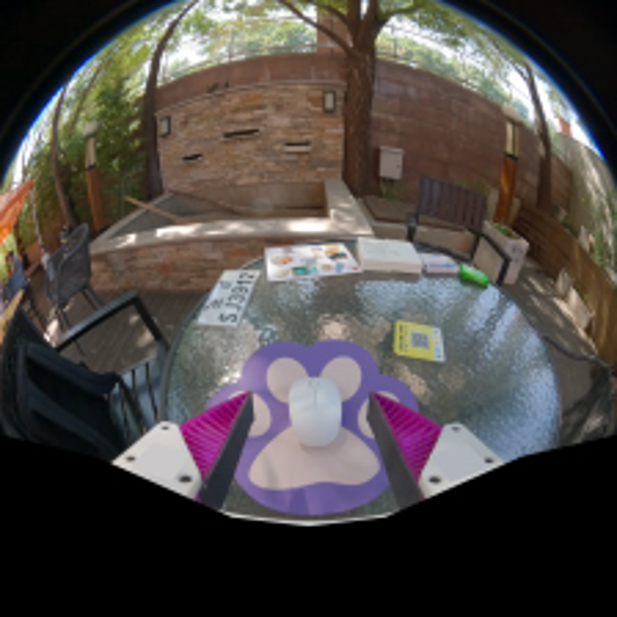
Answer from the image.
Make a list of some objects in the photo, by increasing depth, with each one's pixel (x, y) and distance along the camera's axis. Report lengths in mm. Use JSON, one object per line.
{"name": "purple paw mouse pad", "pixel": [274, 469], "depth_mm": 226}
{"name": "white computer mouse", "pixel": [315, 409], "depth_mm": 239}
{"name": "yellow QR code card", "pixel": [411, 340], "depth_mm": 381}
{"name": "green object", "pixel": [466, 274], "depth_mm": 527}
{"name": "colorful printed booklet", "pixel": [329, 257], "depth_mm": 584}
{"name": "brown wooden chair", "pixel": [439, 202], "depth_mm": 1231}
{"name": "white electrical box", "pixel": [389, 158], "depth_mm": 2620}

